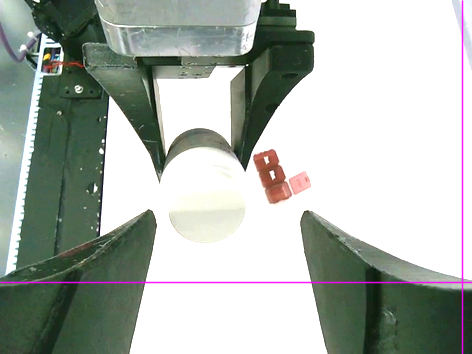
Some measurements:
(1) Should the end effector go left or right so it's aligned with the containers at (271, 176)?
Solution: right
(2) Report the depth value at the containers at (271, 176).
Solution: 46.9 cm
